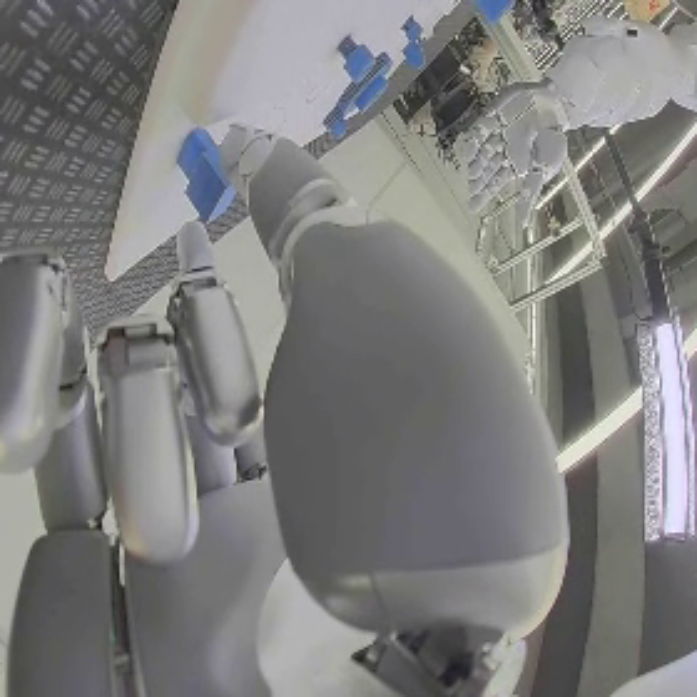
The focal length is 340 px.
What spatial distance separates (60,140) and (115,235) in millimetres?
72

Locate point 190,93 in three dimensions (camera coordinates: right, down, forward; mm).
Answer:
(-42, -55, 73)

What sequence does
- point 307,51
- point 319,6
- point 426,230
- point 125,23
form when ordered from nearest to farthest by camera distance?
1. point 125,23
2. point 319,6
3. point 307,51
4. point 426,230

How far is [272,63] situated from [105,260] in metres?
0.12

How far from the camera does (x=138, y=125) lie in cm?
8.5

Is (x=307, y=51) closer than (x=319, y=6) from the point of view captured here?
No

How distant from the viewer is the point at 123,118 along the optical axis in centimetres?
7.5

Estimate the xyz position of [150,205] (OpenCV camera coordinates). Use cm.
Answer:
(-8.9, -5.0, 12.8)

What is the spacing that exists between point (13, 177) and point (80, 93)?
26mm

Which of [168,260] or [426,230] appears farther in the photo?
[426,230]

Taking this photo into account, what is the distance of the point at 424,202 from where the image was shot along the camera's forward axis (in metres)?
1.44

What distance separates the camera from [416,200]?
4.718 ft

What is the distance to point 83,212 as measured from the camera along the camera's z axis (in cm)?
9.3

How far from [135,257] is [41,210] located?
0.316 feet

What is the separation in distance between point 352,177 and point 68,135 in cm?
135.9

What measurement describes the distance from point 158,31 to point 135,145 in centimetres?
4.0

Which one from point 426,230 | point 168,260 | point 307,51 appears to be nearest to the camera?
point 307,51

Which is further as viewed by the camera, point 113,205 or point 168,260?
point 168,260

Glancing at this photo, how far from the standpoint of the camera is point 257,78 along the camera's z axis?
0.286ft

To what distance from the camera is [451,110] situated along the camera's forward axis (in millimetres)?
1887

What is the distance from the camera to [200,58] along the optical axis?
0.07 metres

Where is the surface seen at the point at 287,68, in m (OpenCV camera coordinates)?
(-0.019, -0.078, 0.099)

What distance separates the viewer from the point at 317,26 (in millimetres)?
88
